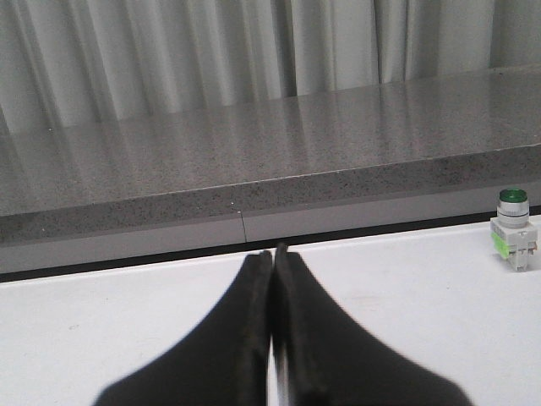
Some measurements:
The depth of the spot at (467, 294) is 41 centimetres.
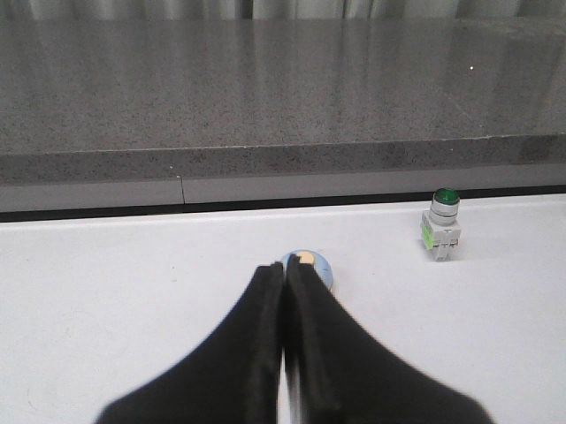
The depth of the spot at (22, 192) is 51 centimetres.
